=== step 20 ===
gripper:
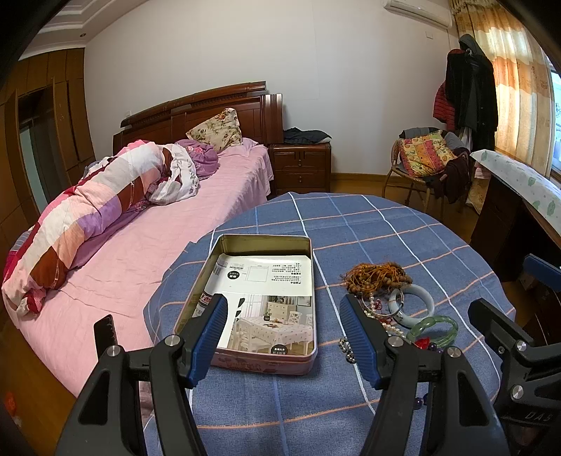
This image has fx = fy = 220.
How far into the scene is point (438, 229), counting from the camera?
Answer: 391 millimetres
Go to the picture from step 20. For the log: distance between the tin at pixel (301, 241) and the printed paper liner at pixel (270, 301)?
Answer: 107 millimetres
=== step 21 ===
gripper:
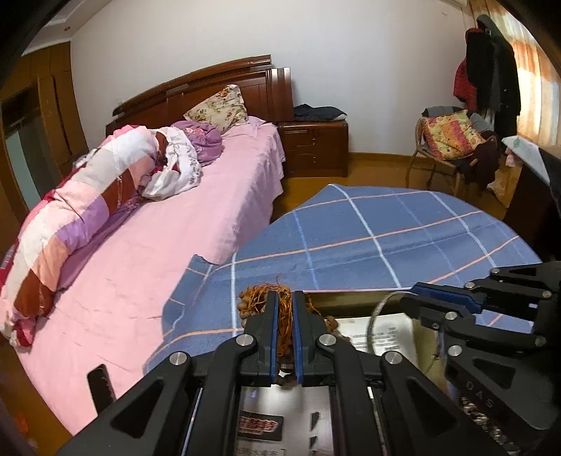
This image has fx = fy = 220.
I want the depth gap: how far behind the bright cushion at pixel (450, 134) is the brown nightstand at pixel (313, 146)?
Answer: 582 millimetres
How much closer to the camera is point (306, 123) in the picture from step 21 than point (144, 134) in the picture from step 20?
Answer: 309 millimetres
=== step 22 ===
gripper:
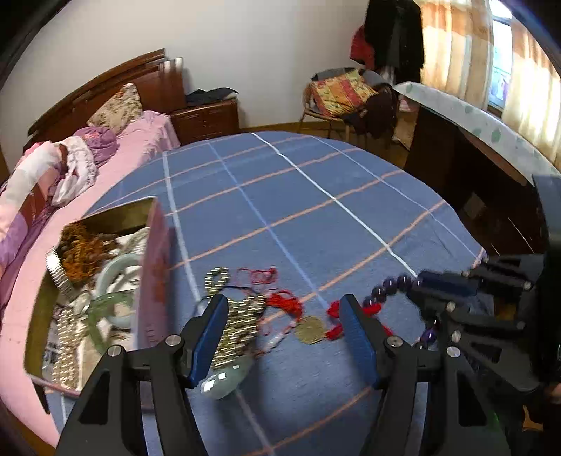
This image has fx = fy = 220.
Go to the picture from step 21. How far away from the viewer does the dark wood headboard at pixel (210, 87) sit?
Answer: 1378 millimetres
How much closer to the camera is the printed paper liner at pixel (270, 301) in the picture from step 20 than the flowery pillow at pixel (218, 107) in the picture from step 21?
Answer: 1045 millimetres
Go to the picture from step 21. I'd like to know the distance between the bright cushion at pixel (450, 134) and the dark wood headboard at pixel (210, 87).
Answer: 1830 millimetres
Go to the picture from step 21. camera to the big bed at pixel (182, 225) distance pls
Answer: 607 millimetres
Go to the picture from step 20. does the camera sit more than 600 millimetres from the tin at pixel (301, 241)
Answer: no
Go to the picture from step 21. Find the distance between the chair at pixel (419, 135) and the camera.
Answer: 1129 millimetres
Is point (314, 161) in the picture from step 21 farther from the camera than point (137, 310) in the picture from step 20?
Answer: yes
